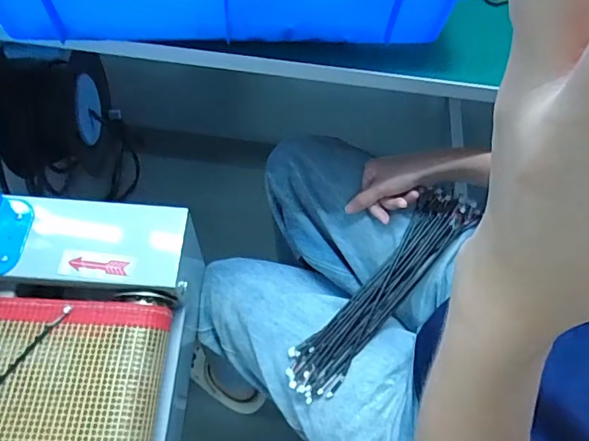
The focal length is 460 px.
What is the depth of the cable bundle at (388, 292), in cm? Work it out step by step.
Edges: (464, 190), (296, 391)
Physical size ~ 29.8 cm
Size in the image = sqrt((464 - 296)**2 + (391 - 190)**2) = 262 px
Depth = focal length * physical size / size in the image = 460 * 29.8 / 262 = 52.3 cm
